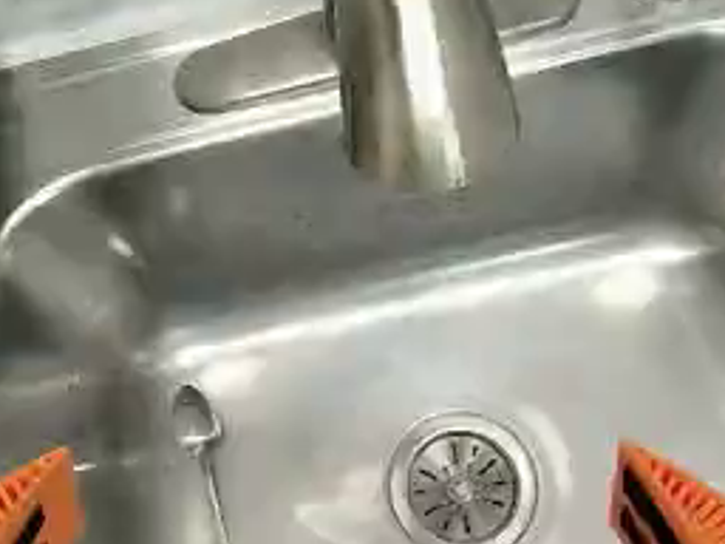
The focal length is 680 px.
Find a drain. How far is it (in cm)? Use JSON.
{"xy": [460, 474], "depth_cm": 53.2}
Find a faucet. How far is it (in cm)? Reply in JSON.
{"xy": [409, 21], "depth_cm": 18.1}
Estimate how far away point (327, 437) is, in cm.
55.1
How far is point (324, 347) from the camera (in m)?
0.577
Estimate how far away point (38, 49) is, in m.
0.471
